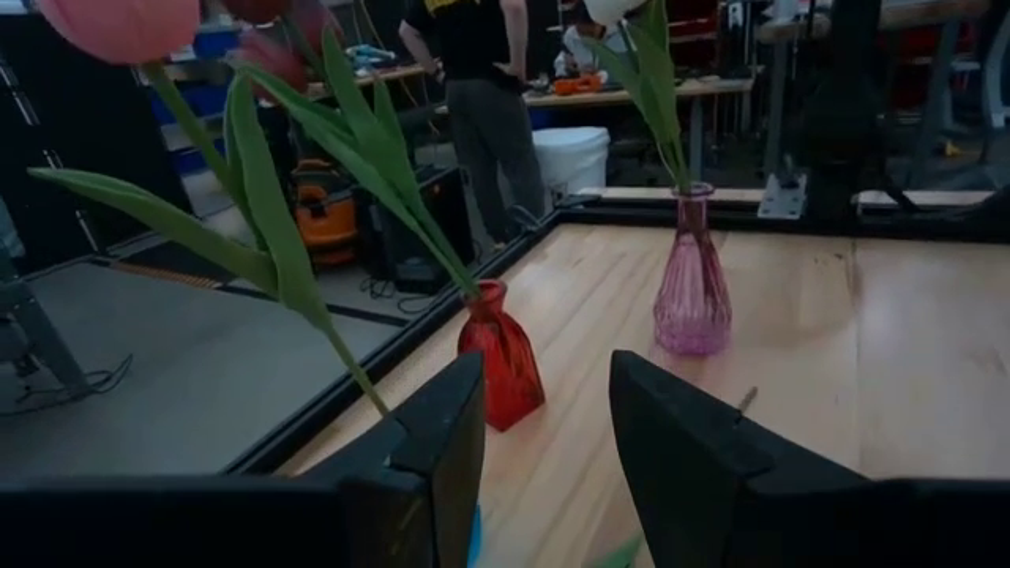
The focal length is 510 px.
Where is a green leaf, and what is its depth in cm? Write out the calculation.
Position in the image: (269, 205)
Edges: (230, 93), (309, 321)
Apparent span = √((309 − 230)² + (321 − 93)²) = 241 px
Real span ≈ 8.3 cm
Distance from the camera = focal length × real span / apparent span = 510 × 8.3 / 241 = 17.6 cm
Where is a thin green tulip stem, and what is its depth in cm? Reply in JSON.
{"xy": [359, 376], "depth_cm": 22.9}
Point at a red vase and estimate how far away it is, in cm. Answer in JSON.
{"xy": [493, 333], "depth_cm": 39.0}
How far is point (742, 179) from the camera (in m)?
3.113
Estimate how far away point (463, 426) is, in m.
0.074
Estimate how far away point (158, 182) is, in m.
3.817
